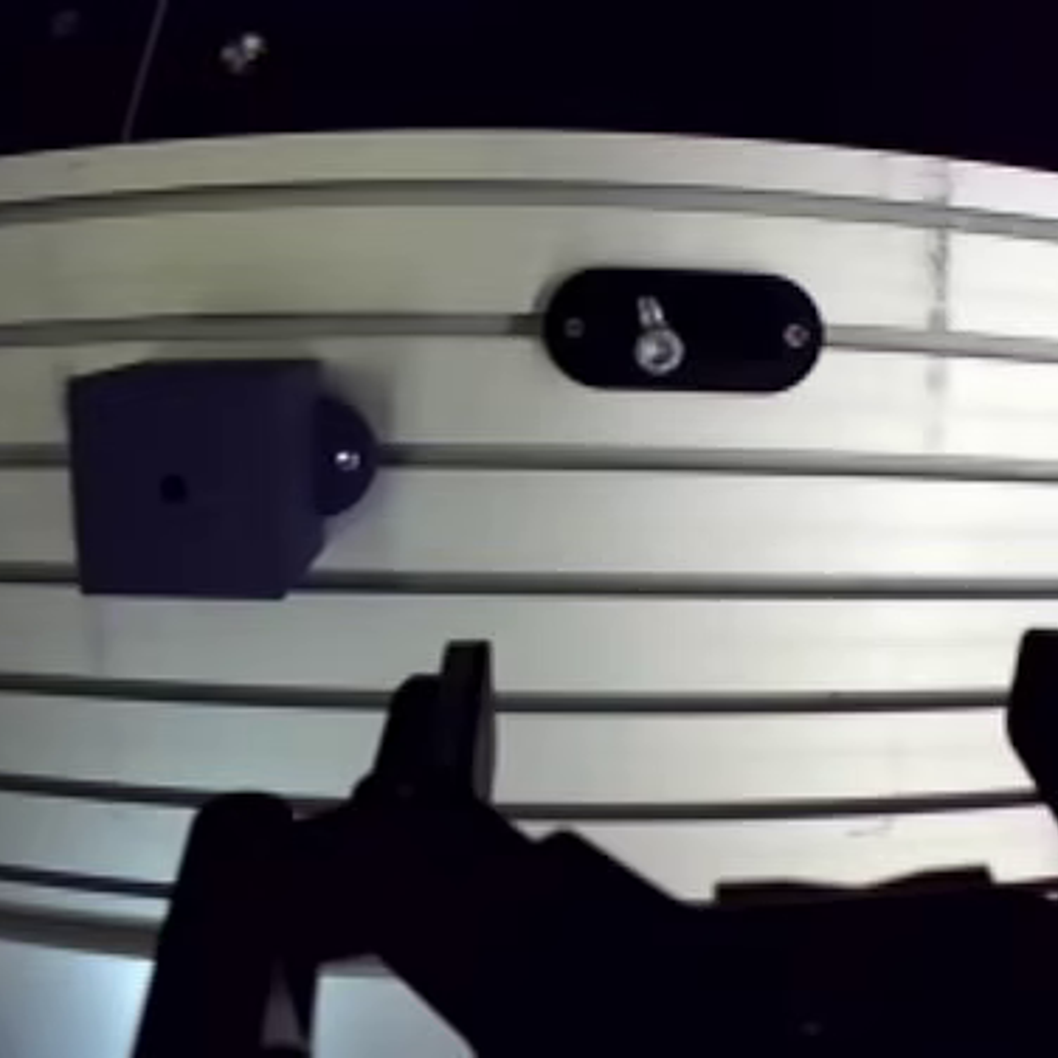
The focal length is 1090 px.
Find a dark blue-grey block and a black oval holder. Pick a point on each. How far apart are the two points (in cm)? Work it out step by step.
Dark blue-grey block: at (195, 479), depth ~ 33.9 cm
Black oval holder: at (747, 333), depth ~ 38.9 cm
Difference in the image plane ~ 19.6 cm
Depth difference = 38.9 - 33.9 = 5.0 cm
Distance = sqrt(difference in the image plane**2 + depth difference**2) = sqrt(19.6**2 + 5.0**2) = 20.2 cm
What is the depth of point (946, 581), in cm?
43.6
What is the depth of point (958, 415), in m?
0.412
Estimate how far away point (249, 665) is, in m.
0.428
